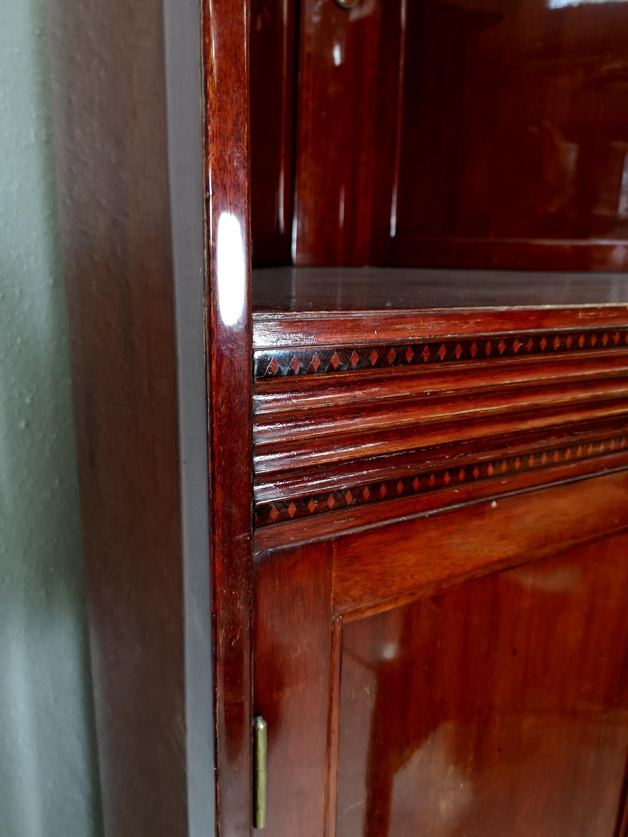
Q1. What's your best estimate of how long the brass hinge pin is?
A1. 0.060 meters

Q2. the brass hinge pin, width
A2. 0.007 meters

